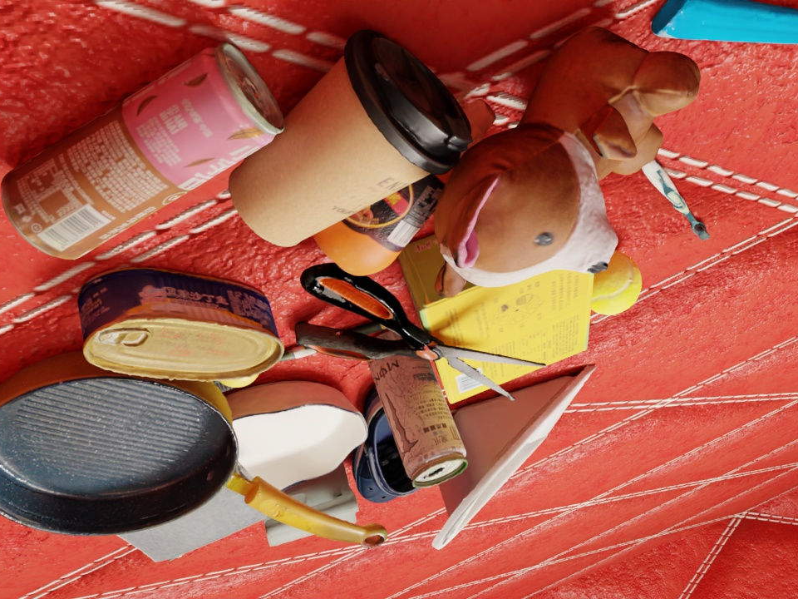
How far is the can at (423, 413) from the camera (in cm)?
72.6
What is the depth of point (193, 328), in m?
0.55
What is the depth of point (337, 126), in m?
0.41
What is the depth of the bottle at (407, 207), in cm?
52.8
